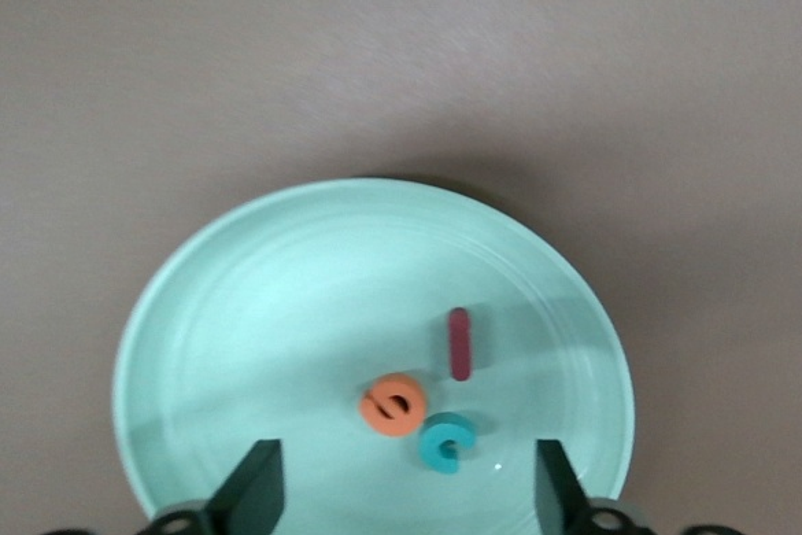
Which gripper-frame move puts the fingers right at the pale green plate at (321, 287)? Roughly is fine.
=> Left 37mm / up 47mm / forward 45mm.
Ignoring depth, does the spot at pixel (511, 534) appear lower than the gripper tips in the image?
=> Yes.
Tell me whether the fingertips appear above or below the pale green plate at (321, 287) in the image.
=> Below.
